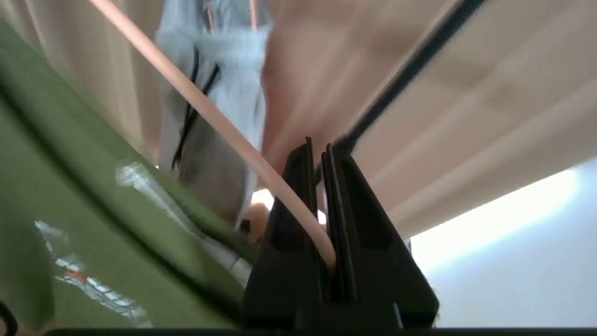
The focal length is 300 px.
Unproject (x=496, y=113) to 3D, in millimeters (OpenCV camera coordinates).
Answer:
(466, -125, 700)

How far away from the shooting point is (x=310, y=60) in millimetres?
696

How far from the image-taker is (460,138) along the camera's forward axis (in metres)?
0.79

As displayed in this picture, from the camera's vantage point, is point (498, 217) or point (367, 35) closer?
point (367, 35)

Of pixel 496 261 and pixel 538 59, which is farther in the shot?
pixel 496 261

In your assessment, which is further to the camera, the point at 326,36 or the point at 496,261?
the point at 496,261

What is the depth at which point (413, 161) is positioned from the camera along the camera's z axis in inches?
35.35

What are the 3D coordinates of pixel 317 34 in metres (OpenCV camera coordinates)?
(0.045, -0.280, 0.638)

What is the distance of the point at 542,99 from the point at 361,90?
15.10 inches

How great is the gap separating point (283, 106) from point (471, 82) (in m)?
0.46

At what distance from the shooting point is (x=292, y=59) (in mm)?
702

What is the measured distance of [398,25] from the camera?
61.4 centimetres

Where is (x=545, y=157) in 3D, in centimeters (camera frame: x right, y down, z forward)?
(61.5, -2.5, 74.1)

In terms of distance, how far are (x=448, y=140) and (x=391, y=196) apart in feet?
1.03

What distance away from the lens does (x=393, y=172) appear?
0.96 m

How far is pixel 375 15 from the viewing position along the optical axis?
0.60 metres

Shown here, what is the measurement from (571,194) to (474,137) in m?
0.27

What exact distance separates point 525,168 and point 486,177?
0.10 m

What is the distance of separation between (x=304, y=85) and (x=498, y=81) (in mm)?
434

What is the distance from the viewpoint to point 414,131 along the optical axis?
0.82 meters

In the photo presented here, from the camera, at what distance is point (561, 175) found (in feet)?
2.52
